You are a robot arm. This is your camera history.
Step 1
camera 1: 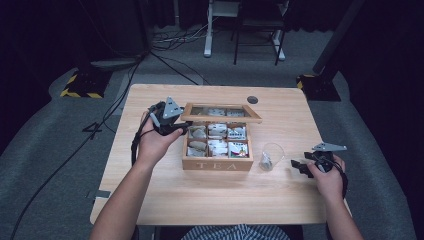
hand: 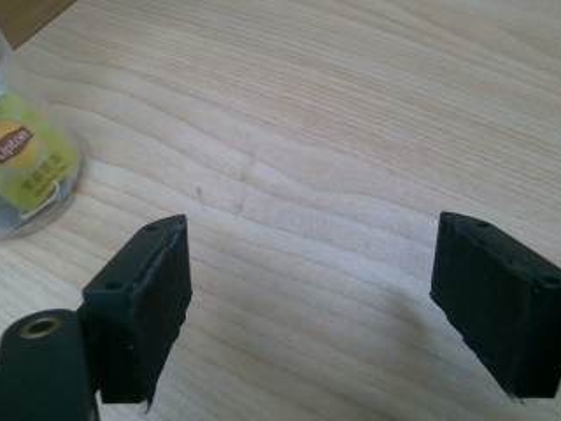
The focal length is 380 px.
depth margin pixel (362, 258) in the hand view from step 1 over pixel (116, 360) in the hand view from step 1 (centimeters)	5.7
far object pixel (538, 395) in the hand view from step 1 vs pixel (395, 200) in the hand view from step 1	pixel (395, 200) in the hand view from step 1
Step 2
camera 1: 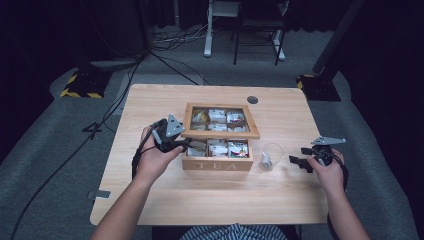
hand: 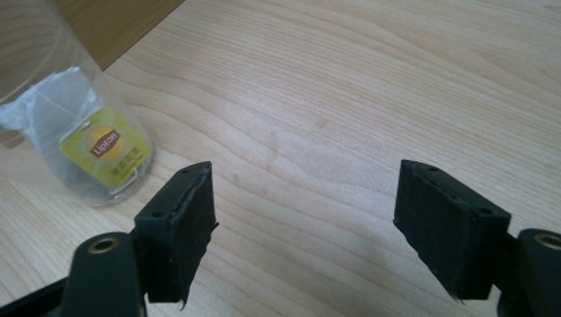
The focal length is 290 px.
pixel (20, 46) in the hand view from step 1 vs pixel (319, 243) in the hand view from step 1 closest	pixel (319, 243) in the hand view from step 1
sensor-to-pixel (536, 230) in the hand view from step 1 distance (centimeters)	12.3
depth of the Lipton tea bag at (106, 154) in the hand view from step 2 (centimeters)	13.0
